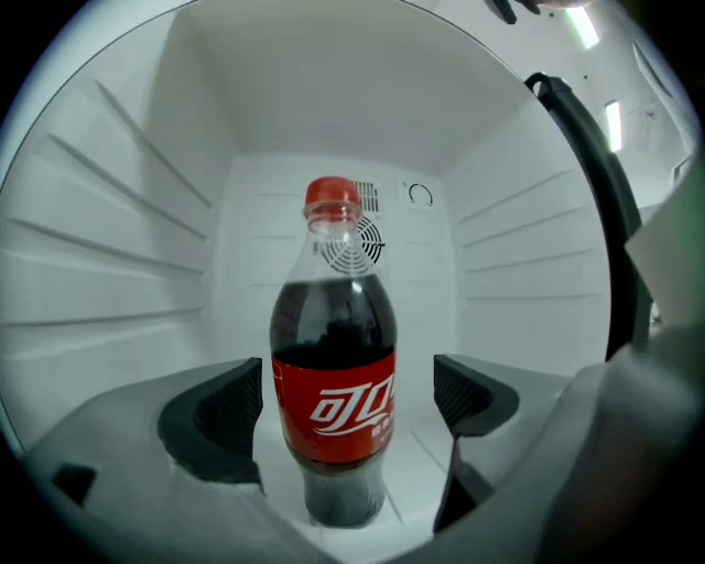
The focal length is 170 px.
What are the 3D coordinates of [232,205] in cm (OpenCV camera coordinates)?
(-15.3, -9.5, 17.4)

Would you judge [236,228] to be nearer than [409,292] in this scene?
Yes

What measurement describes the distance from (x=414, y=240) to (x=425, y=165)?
0.139 meters

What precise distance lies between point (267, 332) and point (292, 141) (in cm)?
25.7

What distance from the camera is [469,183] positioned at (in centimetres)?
20.0

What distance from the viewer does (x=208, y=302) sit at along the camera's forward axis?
0.154m

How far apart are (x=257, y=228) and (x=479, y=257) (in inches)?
11.78

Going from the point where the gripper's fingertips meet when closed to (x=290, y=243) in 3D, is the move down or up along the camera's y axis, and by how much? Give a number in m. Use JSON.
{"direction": "up", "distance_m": 0.097}

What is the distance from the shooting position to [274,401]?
0.578ft

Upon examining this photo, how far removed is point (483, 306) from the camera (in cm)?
20.0

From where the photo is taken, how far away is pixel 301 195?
7.75 inches

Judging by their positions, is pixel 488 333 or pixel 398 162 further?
pixel 398 162

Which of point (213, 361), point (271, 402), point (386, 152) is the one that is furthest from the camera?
point (386, 152)

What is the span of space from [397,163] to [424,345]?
28.5 centimetres

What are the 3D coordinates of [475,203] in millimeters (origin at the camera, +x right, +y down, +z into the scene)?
(177, -112, 198)

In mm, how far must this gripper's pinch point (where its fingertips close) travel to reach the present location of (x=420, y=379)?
175

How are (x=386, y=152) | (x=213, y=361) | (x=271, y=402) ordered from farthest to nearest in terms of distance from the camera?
(x=386, y=152), (x=271, y=402), (x=213, y=361)

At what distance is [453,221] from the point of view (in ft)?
0.791

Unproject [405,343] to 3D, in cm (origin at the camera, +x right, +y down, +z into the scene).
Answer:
(7.3, 8.8, 21.8)

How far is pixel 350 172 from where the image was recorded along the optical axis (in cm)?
21.4

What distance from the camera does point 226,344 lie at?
16.4 centimetres

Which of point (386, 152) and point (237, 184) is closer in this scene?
point (237, 184)

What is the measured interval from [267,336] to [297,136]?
0.265 m

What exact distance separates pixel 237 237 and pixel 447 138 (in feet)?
1.022

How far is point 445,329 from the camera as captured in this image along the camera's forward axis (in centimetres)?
23.5

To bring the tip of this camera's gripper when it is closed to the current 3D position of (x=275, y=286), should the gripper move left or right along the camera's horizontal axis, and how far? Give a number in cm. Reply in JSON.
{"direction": "left", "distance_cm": 9.9}

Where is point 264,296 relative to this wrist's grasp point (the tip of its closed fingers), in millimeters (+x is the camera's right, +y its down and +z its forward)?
(-112, -34, 72)
